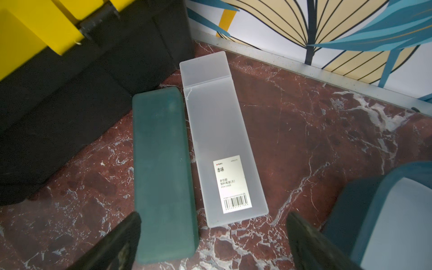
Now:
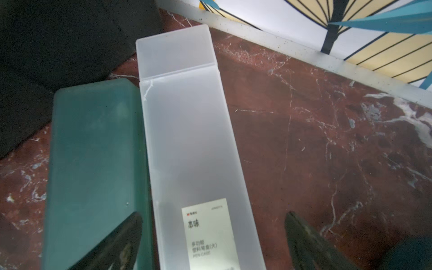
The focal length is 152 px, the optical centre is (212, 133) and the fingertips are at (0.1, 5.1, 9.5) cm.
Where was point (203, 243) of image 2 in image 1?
[227, 180]
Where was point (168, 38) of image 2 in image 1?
[200, 60]
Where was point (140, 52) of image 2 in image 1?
[182, 70]
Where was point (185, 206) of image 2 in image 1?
[215, 160]
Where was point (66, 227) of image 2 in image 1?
[146, 172]
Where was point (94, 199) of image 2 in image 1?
[161, 157]
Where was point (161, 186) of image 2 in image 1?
[199, 150]
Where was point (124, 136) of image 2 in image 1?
[176, 121]
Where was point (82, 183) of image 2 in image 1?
[153, 148]
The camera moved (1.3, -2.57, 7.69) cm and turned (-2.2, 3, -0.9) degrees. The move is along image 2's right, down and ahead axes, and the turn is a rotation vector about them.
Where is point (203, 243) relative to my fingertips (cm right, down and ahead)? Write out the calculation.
Match in image 1: (227, 180)
Lens distortion: small
Without the rotation = (227, 180) rotated by (2.2, -3, 0.9) degrees = (218, 174)
Disparity in y = 174 − 243 = -69 px
Pixels from centre = 174 − 133 = 41 px
Depth = (focal length × move down − pixels from centre × move ahead) / disparity = (152 × (-2.57) − 41 × 7.69) / (-69) = (-390.64 − 315.29) / (-69) = -705.93 / (-69) = 10.2 cm
Right of the camera ≈ -0.6 cm
Down from the camera ≈ 6.9 cm
From the fingertips = (right, down, depth) − fingertips = (-0.6, 6.9, 10.2) − (0.1, 5.1, 9.5) = (-0.7, 1.8, 0.7) cm
Between the fingers? no
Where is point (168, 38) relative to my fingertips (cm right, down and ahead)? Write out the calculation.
Match in image 1: (200, 60)
Lens distortion: small
Without the rotation = (200, 60) rotated by (2.2, -3, 0.9) degrees = (193, 52)
Disparity in x = 193 − 168 = 25 px
Pixels from centre = 193 − 212 = -19 px
Depth = (focal length × move right − pixels from centre × move ahead) / disparity = (152 × 1.3 − (-19) × 7.69) / 25 = (197.6 − (-146.11)) / 25 = 343.71 / 25 = 13.7 cm
Right of the camera ≈ -4.0 cm
Down from the camera ≈ -7.9 cm
From the fingertips = (right, down, depth) − fingertips = (-4.0, -7.9, 13.7) − (0.1, 5.1, 9.5) = (-4.1, -13.0, 4.2) cm
Between the fingers? no
